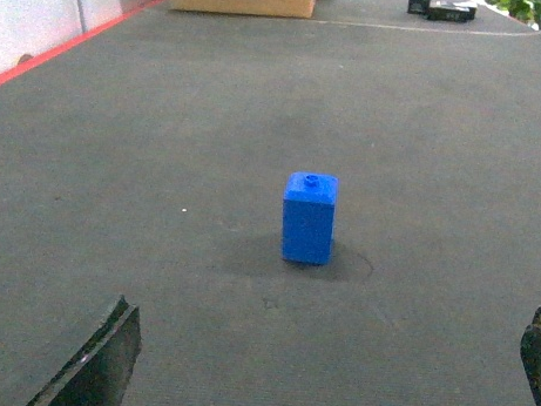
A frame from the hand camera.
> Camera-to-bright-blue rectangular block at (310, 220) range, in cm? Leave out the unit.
41.2
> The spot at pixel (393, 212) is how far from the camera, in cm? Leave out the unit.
51.8
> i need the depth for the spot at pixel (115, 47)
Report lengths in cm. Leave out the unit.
110.9
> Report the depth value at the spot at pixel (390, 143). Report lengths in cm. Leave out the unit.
68.1
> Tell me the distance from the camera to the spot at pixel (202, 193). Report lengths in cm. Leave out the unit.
54.8
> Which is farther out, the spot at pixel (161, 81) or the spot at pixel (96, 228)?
spot at pixel (161, 81)
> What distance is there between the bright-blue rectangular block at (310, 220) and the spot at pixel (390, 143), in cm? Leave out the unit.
31.9
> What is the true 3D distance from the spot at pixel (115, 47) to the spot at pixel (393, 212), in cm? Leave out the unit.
85.5
